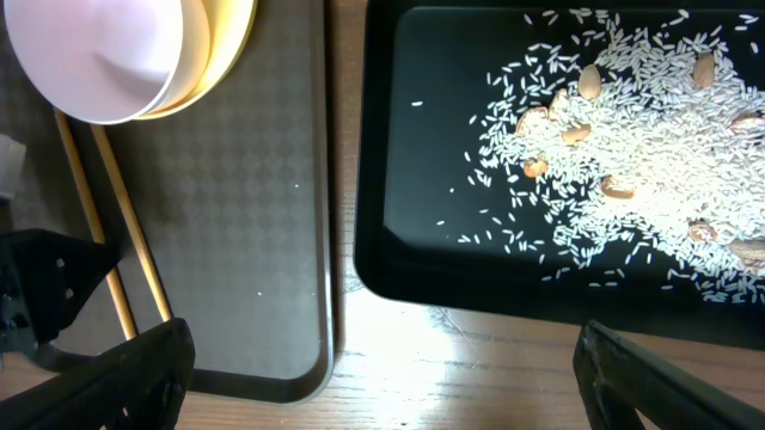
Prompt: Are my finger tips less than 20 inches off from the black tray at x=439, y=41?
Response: yes

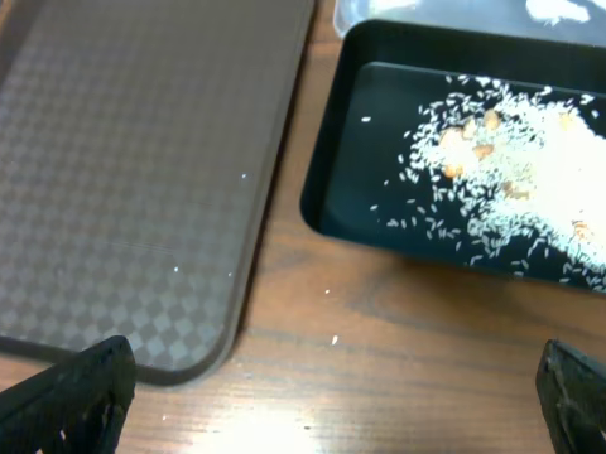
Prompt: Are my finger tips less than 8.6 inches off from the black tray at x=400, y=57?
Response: no

